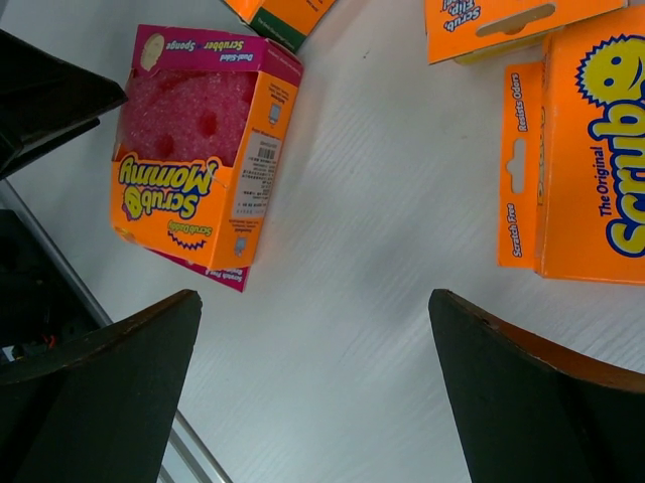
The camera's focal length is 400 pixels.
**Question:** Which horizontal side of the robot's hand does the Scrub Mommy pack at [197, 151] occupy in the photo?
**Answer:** left

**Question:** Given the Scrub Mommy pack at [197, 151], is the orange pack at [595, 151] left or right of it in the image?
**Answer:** right

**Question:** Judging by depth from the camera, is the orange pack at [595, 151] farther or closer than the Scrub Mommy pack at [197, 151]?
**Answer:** closer

